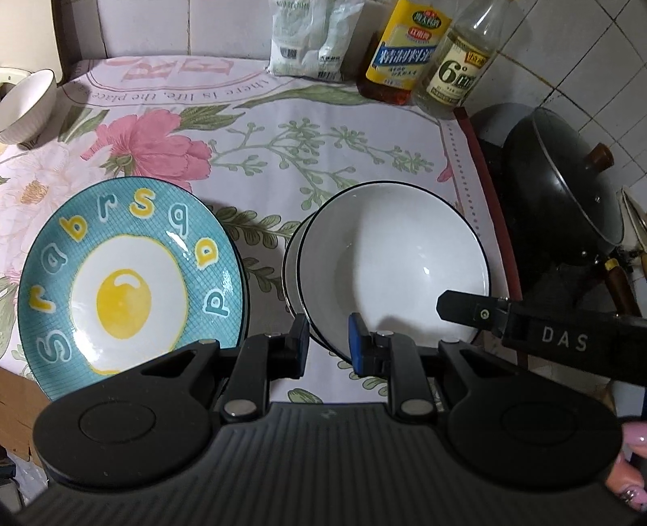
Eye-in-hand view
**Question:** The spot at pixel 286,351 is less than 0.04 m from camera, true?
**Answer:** no

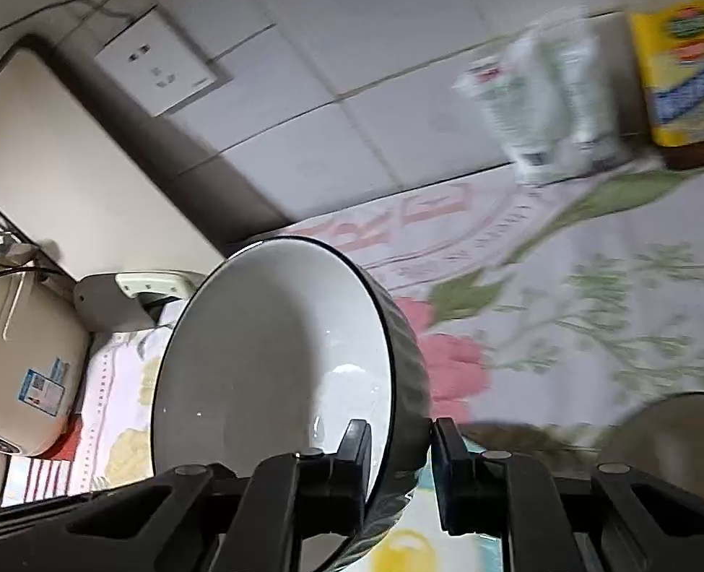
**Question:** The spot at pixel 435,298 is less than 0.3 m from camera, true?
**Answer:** no

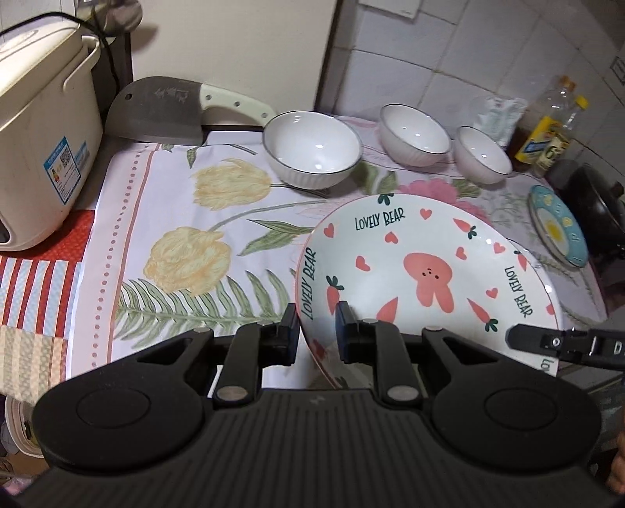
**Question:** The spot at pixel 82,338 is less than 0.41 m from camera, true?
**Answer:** yes

